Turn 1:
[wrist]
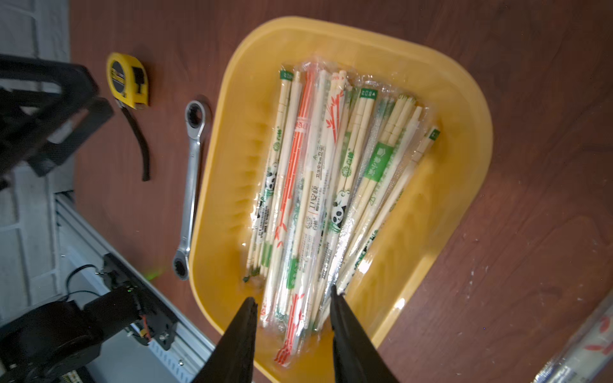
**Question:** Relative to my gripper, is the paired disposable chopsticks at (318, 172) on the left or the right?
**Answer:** right

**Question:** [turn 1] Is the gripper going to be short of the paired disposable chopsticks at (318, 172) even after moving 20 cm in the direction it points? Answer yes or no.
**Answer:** no

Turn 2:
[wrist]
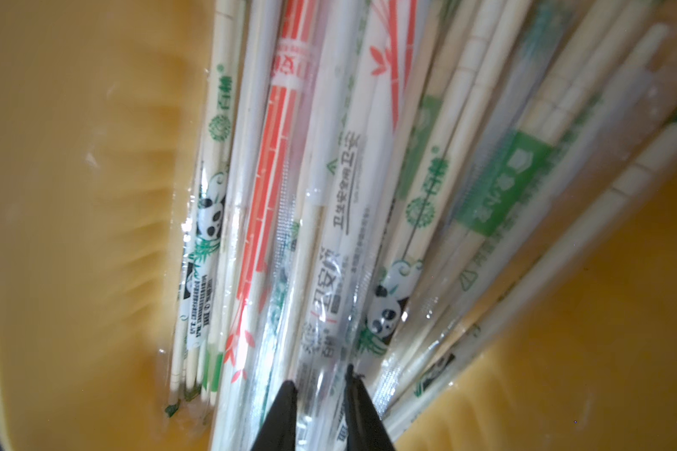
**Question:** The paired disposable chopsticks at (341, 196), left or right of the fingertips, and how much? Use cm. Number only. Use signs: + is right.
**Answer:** +0.3

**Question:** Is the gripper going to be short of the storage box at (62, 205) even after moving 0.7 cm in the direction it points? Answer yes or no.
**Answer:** yes

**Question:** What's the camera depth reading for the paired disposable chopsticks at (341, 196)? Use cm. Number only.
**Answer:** 7.6

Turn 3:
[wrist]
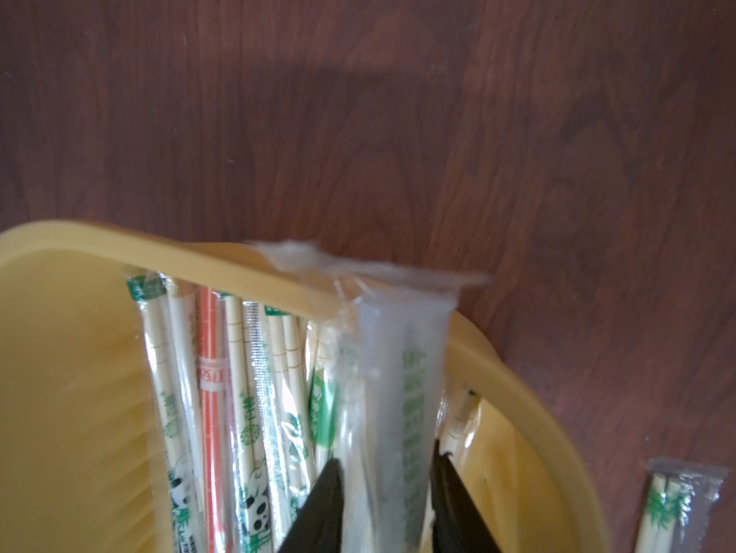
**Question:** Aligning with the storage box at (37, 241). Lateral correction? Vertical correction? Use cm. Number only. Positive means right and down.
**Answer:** (-8.0, -6.5)

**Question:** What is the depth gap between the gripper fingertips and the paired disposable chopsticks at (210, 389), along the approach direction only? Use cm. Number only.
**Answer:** 3.0

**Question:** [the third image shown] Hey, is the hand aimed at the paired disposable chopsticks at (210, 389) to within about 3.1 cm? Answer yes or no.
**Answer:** no

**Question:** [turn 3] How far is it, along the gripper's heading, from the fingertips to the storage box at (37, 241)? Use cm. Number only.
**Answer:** 0.7

